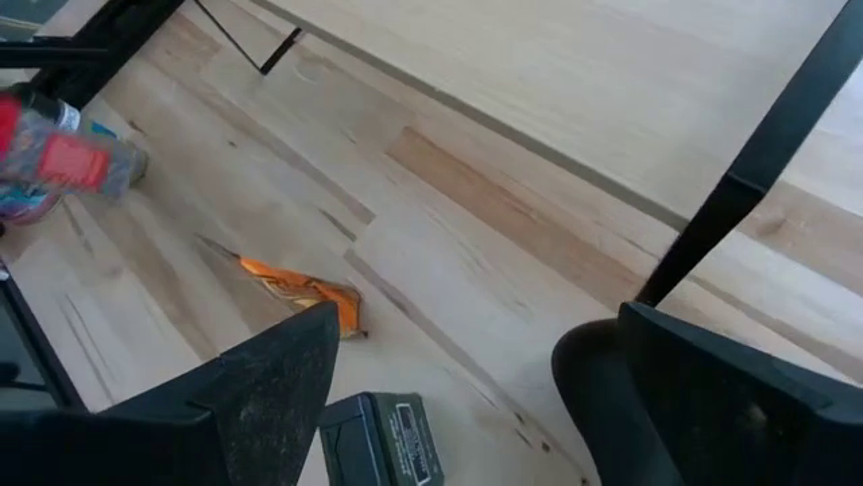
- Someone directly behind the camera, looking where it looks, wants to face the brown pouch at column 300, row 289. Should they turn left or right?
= left
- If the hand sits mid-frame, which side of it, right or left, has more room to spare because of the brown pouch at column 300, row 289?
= right
